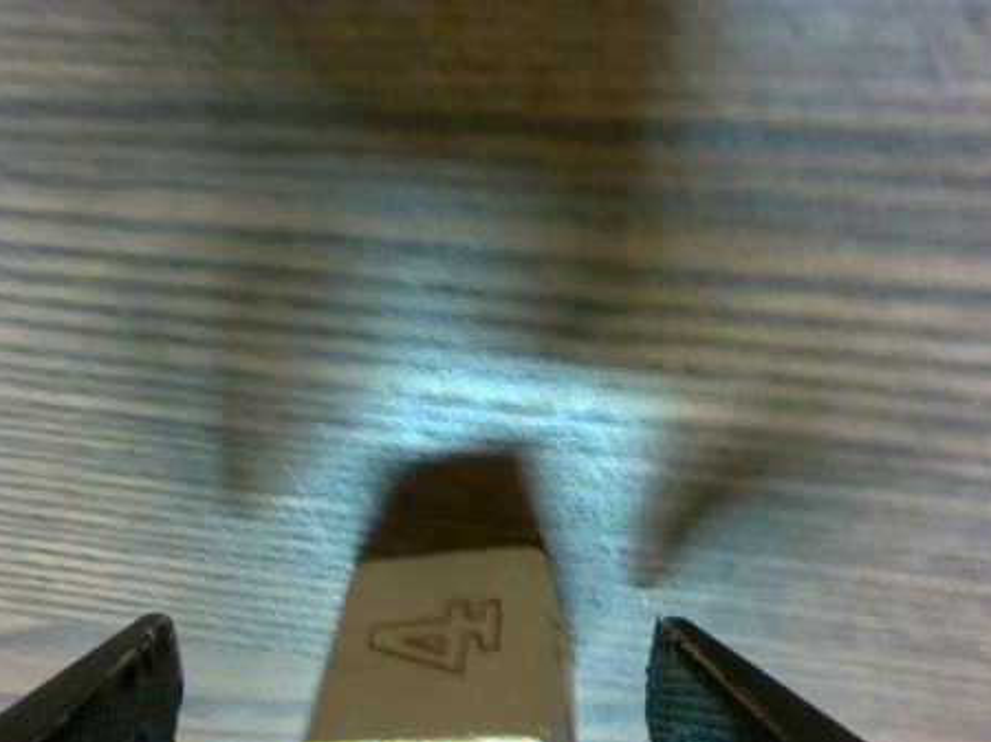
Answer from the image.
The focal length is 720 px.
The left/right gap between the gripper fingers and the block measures 0.4 centimeters right.
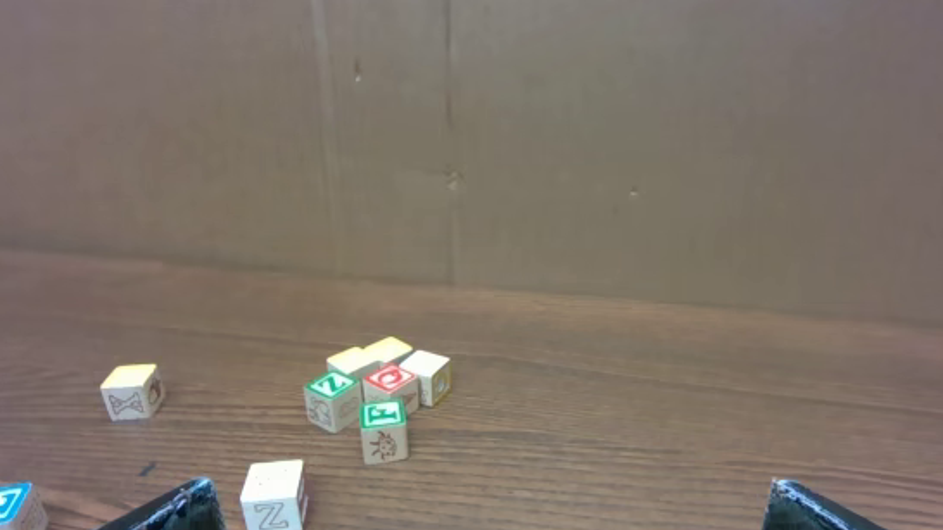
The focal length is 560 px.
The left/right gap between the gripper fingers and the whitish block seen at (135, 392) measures 26.7 centimeters left.
